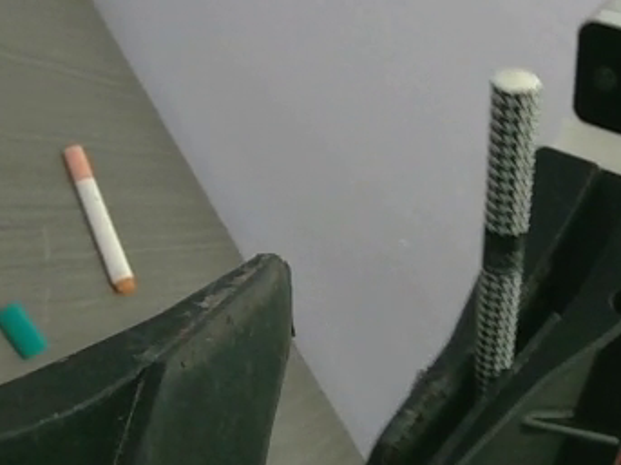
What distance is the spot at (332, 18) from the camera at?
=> The depth is 760 mm.
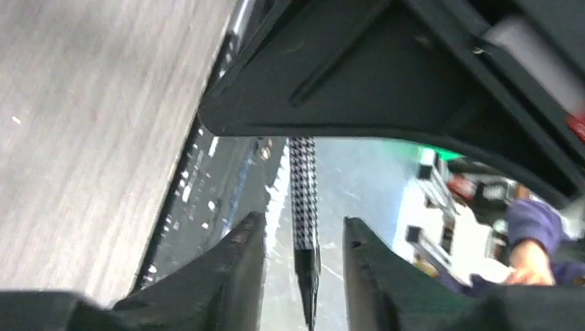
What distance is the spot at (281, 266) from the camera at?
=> The depth is 433 mm.
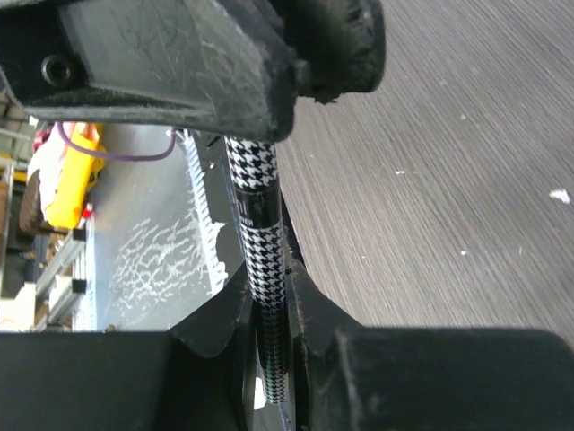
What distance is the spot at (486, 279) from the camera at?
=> The depth is 241 mm.
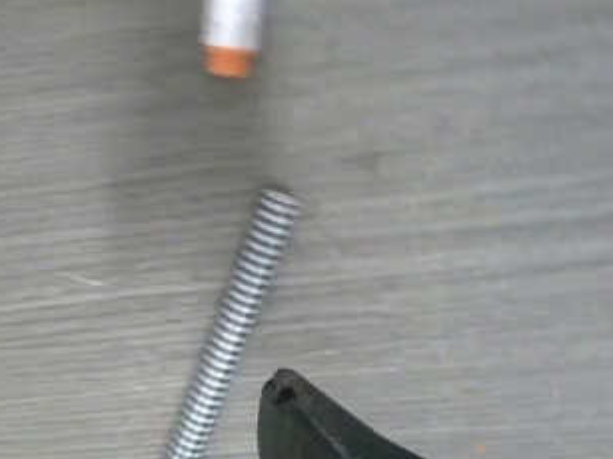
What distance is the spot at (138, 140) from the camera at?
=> The depth is 228 mm.
